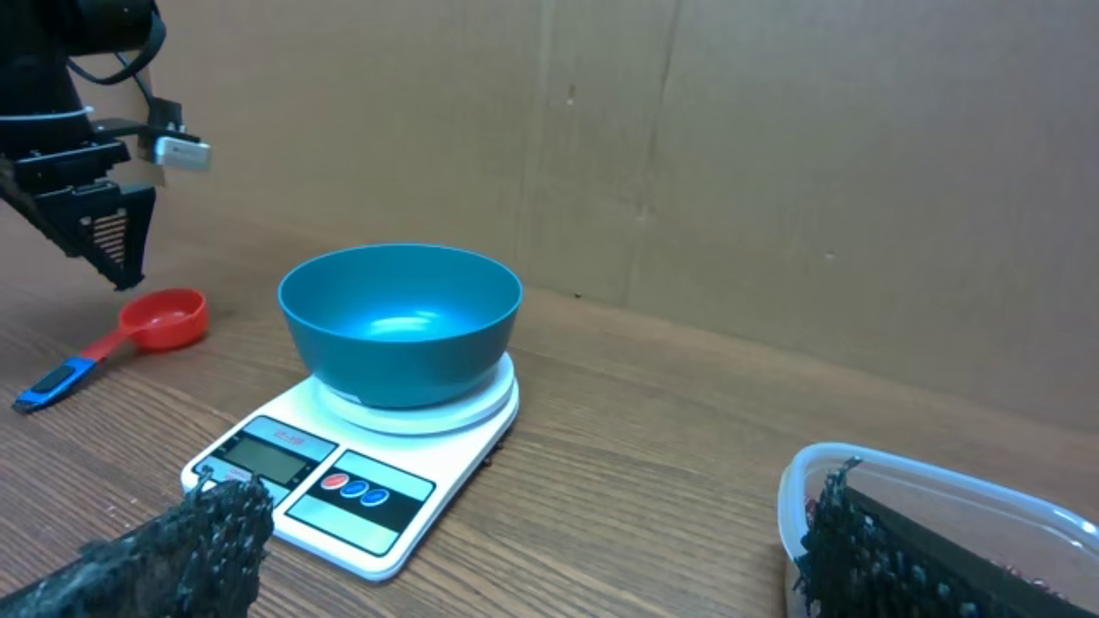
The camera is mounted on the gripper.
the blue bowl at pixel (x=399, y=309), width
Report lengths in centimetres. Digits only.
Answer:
13.8
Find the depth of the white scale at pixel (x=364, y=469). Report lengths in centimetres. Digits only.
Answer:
34.0
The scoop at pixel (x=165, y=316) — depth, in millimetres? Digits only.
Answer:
490
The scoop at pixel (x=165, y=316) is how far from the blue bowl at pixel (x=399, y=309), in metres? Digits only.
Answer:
0.218
